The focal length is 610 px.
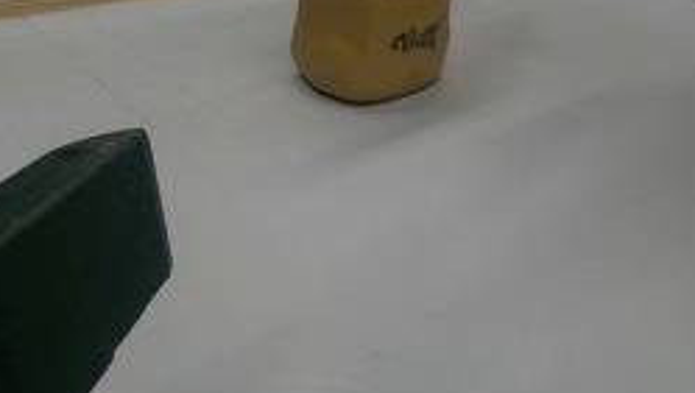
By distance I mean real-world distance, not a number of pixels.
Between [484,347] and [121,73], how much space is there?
240 mm

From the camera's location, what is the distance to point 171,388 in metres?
0.172

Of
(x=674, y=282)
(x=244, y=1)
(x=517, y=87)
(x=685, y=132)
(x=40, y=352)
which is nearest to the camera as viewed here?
(x=40, y=352)

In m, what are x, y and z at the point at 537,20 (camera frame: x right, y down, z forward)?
(0.141, -0.131, 0.435)

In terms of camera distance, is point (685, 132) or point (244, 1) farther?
point (244, 1)

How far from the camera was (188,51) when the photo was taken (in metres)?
0.356

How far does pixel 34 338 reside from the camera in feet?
0.216

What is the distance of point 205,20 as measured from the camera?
0.397 m

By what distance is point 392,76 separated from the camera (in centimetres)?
30.5

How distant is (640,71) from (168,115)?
286 millimetres

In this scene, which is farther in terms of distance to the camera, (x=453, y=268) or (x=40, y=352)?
(x=453, y=268)

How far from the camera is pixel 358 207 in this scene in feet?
0.789

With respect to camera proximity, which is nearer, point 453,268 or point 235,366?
point 235,366

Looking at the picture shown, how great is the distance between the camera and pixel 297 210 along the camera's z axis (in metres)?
0.238

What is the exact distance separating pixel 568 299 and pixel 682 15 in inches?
15.32

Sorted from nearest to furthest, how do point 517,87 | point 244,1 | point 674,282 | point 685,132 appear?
point 674,282, point 685,132, point 517,87, point 244,1

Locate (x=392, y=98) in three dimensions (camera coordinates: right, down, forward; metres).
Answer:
(0.024, -0.051, 0.315)

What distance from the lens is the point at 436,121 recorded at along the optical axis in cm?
30.2

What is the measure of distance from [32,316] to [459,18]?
0.407m

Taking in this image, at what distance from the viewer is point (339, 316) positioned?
194mm

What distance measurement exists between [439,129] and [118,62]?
0.573 ft

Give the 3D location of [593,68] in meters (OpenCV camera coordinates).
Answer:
(0.157, -0.082, 0.369)
